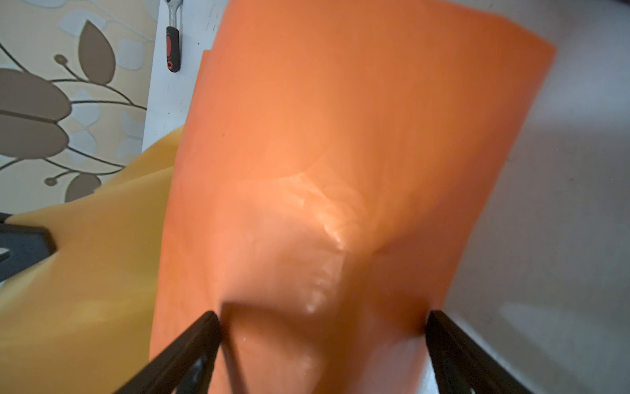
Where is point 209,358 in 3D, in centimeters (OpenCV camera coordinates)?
(-4.2, 6.0, 9.4)

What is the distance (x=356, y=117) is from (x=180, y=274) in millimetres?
112

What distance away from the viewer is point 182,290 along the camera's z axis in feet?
0.387

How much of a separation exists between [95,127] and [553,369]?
2.505 ft

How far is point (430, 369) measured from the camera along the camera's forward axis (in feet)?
0.361

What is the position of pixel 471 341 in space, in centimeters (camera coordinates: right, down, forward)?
(5.0, 4.3, 7.2)

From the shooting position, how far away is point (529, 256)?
8.7 centimetres

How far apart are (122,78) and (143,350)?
0.599 meters

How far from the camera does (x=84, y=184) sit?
0.547 meters

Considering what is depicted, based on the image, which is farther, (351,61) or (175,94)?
(175,94)

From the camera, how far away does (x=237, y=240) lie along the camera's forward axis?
8.7 centimetres

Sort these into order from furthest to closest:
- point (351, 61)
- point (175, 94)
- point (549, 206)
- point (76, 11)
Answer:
point (76, 11) → point (175, 94) → point (549, 206) → point (351, 61)

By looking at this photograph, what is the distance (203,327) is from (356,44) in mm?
104

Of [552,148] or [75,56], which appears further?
[75,56]

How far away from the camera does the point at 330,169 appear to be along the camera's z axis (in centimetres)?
6.5

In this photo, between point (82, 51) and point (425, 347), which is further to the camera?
point (82, 51)

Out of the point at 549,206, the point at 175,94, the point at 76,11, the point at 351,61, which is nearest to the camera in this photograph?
the point at 351,61

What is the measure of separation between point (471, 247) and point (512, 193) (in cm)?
2.7

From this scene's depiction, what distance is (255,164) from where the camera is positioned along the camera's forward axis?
0.076 metres

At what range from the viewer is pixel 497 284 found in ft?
0.306

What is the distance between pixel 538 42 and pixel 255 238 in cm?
12.8

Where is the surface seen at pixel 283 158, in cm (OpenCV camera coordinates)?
(-0.9, -1.1, 7.0)

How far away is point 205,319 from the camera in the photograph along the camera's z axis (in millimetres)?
90
